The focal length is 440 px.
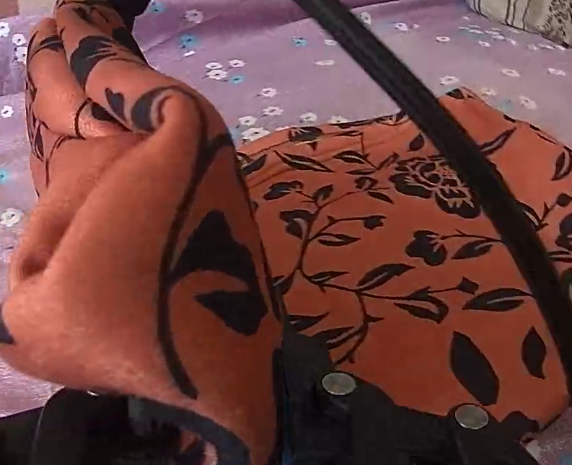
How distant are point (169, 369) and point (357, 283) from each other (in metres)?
0.163

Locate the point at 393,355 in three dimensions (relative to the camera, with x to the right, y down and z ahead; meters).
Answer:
(0.045, 0.050, 0.174)

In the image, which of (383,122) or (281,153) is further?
(383,122)

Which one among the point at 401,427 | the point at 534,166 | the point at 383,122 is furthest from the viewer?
the point at 383,122

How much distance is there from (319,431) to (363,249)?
16.7cm

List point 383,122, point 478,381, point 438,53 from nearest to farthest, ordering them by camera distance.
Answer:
point 478,381
point 383,122
point 438,53

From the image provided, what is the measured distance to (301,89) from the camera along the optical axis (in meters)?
0.468

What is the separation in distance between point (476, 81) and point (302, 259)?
1.160ft

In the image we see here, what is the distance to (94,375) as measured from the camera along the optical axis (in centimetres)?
6.0

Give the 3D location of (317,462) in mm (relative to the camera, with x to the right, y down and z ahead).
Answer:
(7, 42, 73)

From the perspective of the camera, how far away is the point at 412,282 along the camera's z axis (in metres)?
0.211

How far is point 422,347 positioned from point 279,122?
28.9 cm

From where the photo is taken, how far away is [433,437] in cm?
7.3

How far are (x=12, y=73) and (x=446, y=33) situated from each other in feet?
2.061

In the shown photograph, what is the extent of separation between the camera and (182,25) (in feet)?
1.804

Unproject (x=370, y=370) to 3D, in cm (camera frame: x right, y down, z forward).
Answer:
(3.5, 5.5, 17.0)

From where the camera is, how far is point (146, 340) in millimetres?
62

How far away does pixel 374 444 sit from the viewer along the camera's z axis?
0.067 m

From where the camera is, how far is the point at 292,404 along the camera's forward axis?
0.079 meters

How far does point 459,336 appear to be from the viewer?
174mm

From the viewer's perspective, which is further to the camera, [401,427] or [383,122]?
[383,122]

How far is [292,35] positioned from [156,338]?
0.599m

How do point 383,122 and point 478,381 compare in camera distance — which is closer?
point 478,381
